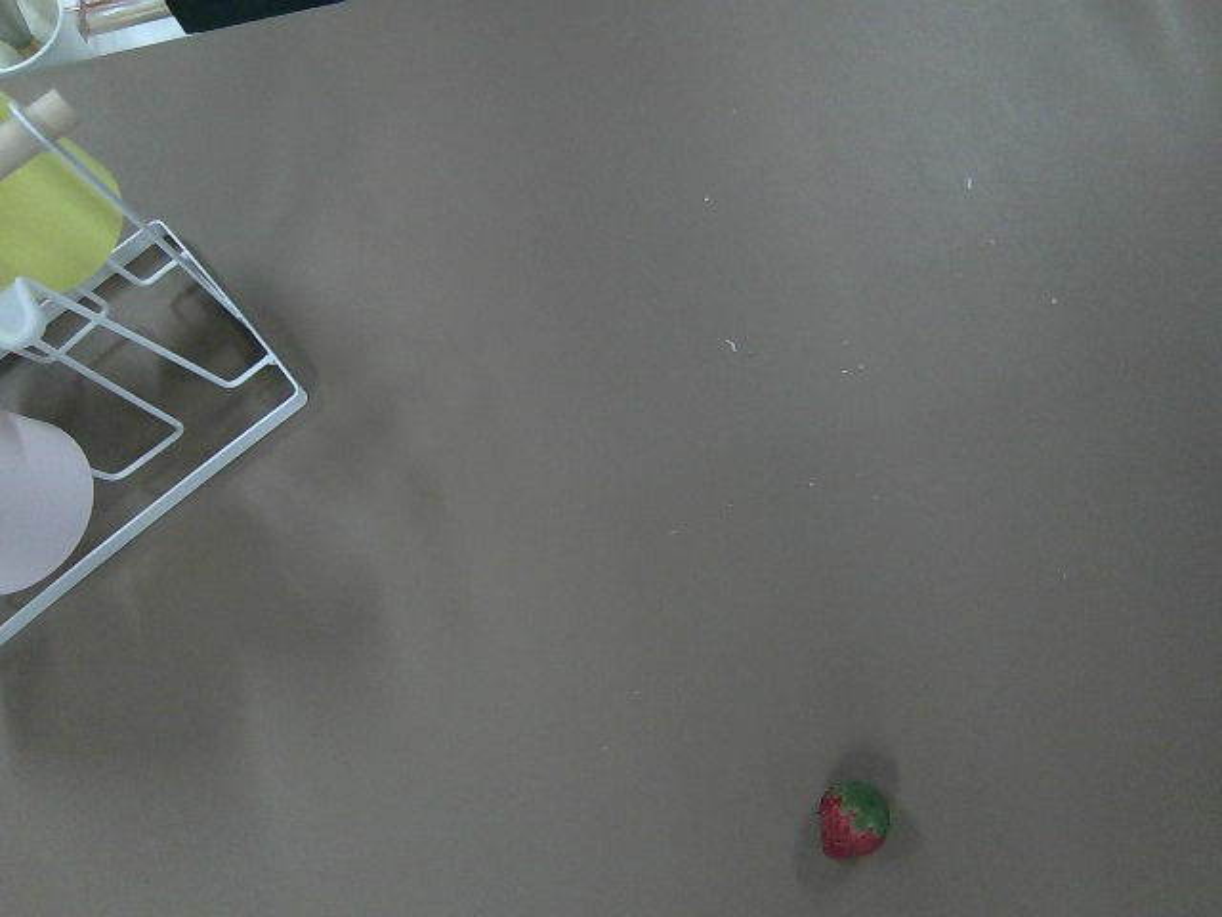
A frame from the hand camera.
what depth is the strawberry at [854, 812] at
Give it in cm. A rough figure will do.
39cm
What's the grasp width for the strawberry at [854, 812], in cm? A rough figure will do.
3cm
